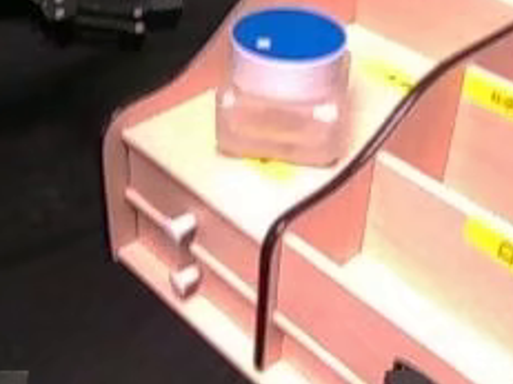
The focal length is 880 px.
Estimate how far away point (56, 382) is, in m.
0.41
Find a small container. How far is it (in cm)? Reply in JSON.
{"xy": [283, 105], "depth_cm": 38.9}
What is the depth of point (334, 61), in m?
0.38
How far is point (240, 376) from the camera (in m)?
0.41
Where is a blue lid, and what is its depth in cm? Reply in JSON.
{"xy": [287, 34], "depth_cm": 39.8}
